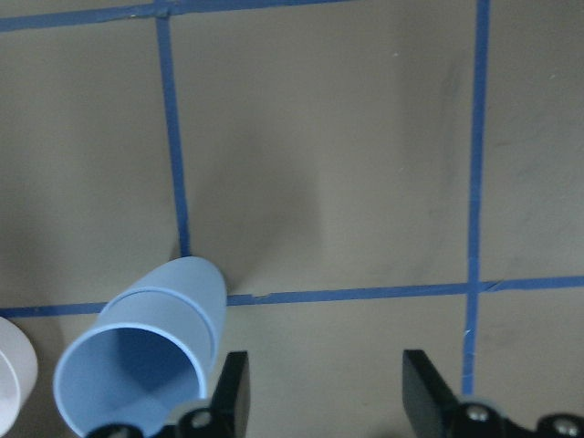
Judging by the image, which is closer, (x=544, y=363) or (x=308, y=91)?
(x=308, y=91)

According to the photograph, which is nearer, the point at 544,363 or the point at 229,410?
the point at 229,410

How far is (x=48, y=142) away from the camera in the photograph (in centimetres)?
34.2

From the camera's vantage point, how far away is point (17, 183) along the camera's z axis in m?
0.350

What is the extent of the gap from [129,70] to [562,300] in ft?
1.322

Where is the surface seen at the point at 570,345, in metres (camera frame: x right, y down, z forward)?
(0.242, 0.111, 0.369)

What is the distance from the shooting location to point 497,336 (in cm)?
36.9

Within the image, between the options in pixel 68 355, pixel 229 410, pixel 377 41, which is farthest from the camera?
pixel 377 41

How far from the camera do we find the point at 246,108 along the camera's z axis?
33.2cm

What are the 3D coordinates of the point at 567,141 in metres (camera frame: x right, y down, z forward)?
(0.214, -0.061, 0.332)

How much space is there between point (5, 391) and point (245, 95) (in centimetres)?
34.4

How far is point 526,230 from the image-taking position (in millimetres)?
348

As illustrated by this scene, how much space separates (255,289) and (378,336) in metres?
0.115

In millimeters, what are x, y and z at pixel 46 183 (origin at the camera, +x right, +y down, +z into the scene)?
(-204, -29, 349)

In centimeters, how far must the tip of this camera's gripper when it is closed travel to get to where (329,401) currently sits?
25.2

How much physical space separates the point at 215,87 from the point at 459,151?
19.8 cm

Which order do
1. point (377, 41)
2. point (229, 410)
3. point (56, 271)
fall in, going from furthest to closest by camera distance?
point (56, 271) > point (377, 41) > point (229, 410)

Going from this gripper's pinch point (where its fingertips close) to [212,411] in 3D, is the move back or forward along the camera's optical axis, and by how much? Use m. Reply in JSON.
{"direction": "back", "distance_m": 0.048}

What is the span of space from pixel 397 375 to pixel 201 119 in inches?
10.92

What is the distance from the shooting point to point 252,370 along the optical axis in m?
0.382

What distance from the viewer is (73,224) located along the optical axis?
0.356 metres

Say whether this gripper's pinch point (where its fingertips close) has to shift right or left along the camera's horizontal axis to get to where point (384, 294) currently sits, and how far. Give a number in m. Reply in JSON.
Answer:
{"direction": "right", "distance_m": 0.066}

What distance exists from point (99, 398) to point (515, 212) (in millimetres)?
328

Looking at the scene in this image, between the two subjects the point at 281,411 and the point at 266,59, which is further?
the point at 281,411

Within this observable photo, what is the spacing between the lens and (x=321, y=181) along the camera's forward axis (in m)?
0.343

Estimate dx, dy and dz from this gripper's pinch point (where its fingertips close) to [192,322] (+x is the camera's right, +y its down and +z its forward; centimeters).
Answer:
(-7.1, 0.2, 8.5)

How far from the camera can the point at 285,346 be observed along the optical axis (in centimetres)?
37.6
